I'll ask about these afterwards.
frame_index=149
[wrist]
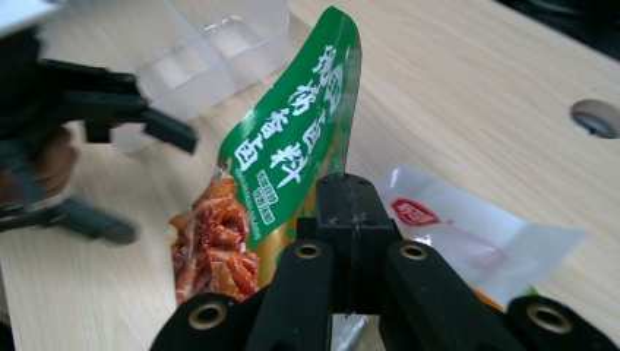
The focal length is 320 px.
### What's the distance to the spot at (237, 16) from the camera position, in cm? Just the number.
42.0

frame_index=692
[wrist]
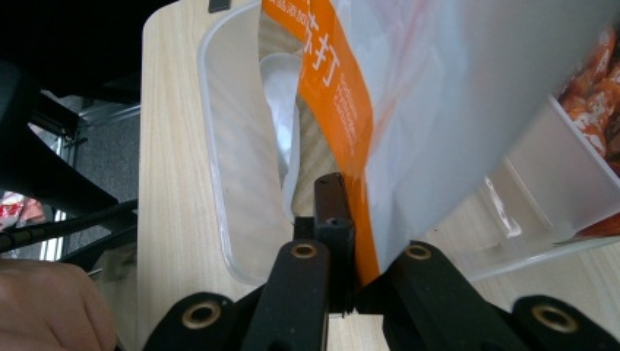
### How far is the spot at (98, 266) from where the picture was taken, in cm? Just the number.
33.9

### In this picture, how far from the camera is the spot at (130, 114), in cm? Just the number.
118.5

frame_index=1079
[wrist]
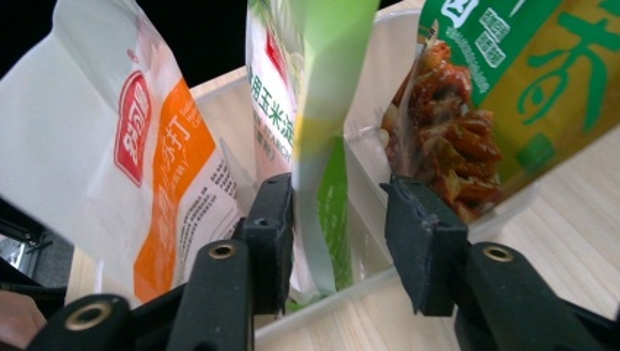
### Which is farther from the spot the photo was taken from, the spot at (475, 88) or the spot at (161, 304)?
spot at (475, 88)

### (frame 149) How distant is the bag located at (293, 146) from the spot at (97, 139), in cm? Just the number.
16.2

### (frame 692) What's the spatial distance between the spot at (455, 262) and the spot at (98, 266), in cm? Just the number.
35.2

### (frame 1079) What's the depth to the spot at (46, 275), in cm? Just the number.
109.4

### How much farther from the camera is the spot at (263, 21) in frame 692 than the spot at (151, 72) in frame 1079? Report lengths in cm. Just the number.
3.0

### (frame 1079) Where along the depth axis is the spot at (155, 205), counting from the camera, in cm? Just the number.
11.9

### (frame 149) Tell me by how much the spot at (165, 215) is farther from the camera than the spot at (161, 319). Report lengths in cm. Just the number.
4.6

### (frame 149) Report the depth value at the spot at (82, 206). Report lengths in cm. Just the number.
17.4

